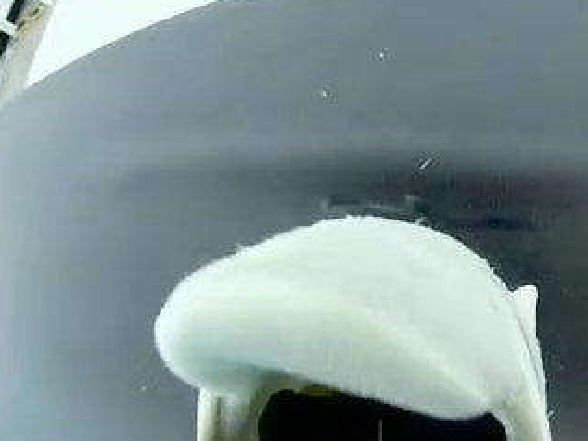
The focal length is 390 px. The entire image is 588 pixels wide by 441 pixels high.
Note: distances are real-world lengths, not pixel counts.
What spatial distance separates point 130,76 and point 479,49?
8.26 inches

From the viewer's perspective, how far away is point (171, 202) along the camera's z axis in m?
0.196

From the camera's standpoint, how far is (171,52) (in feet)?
0.719

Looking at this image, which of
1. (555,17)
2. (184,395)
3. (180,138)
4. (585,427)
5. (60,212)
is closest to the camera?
(585,427)

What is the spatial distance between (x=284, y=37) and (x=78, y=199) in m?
0.166

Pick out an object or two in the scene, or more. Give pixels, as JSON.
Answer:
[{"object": "shoe", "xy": [351, 319]}]

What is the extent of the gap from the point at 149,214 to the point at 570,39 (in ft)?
0.738

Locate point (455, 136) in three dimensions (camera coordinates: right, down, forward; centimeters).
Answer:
(6.3, -3.4, 14.4)

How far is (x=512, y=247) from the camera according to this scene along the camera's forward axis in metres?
0.128

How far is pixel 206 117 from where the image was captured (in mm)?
196

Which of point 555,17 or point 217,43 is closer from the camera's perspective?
point 555,17

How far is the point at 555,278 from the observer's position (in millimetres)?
119

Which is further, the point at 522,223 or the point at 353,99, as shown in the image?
the point at 353,99

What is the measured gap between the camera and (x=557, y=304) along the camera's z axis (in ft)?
0.386

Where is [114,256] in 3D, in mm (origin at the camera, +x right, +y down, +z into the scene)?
(-106, 21, 210)

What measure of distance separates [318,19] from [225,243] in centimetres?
11.9

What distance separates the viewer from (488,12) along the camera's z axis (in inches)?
5.70

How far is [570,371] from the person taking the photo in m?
0.111
